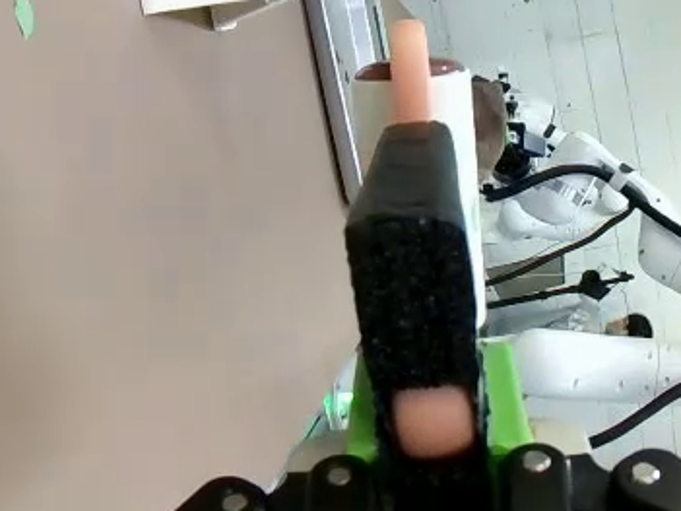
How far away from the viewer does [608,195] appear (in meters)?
1.209

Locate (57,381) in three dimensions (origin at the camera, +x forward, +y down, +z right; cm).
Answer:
(31.5, 6.1, -13.6)

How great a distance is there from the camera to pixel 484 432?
0.366ft

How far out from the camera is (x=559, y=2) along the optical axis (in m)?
3.617

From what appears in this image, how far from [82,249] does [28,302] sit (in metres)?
0.055

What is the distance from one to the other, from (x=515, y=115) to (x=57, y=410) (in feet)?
3.267

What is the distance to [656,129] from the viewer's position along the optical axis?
364.7 cm

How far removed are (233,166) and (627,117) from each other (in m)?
3.612

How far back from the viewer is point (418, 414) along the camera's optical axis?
0.354 feet

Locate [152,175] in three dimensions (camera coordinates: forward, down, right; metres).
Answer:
(0.434, -0.049, -0.121)

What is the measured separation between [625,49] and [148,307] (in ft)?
12.463

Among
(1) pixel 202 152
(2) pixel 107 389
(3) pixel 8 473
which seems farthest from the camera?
(1) pixel 202 152

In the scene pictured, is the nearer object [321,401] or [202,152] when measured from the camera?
[202,152]

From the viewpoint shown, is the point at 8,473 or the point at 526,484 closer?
the point at 526,484

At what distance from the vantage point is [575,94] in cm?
371.3

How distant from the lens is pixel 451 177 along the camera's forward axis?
11.4cm

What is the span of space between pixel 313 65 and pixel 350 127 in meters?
0.092

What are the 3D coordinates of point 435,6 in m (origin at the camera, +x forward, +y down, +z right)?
(3.776, -1.409, 0.517)

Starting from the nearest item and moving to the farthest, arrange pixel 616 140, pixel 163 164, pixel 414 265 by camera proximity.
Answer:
1. pixel 414 265
2. pixel 163 164
3. pixel 616 140

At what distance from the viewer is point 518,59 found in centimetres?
374.4

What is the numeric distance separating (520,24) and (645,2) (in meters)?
0.732

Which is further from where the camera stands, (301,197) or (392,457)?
(301,197)

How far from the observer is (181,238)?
1.510 feet
